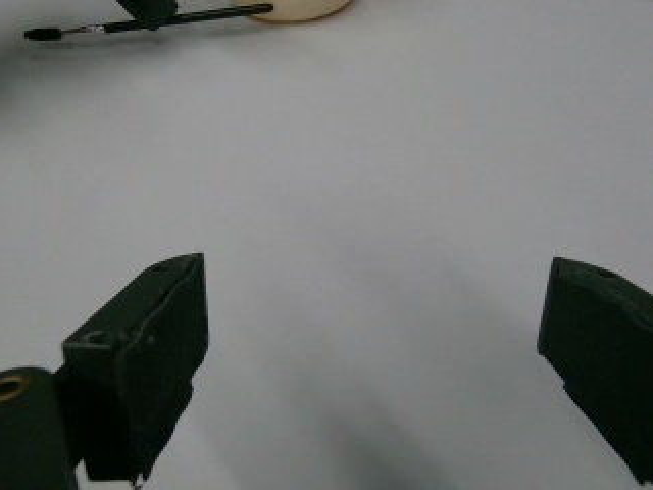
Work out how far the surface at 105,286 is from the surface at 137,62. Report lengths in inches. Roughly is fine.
approx. 7 inches

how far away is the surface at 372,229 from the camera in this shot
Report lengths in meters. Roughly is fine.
approx. 0.20 meters

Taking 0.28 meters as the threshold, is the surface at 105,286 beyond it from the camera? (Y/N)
N

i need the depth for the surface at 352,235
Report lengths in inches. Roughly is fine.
approx. 8 inches

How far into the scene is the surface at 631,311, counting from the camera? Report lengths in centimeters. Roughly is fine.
approx. 7 centimeters

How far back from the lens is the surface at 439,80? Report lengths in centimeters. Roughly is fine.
approx. 27 centimeters

